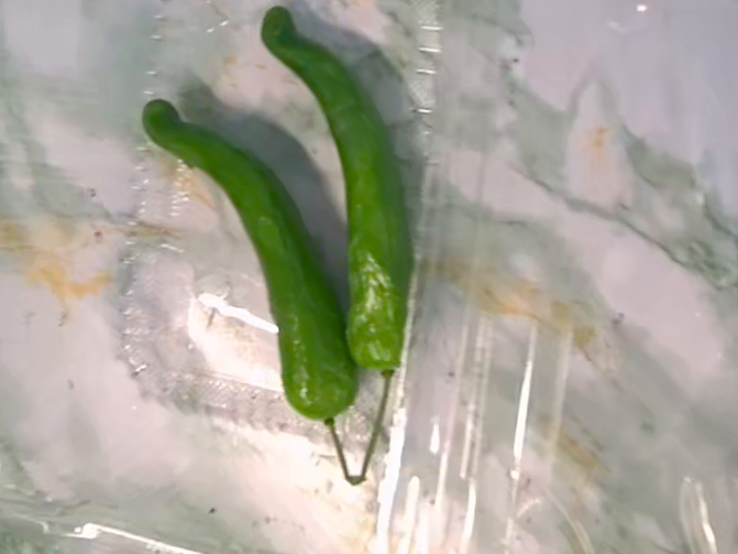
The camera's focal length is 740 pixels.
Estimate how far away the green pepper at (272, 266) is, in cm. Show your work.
True span ≈ 9.0 cm
Edges: (198, 126), (347, 407)
Apparent span = √((347 − 198)² + (407 − 126)²) = 318 px
Distance from the camera = focal length × true span ÷ apparent span = 740 × 9.0 ÷ 318 = 20.9 cm
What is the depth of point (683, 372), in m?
0.21
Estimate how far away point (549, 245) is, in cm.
21.2
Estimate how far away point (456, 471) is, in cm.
21.7
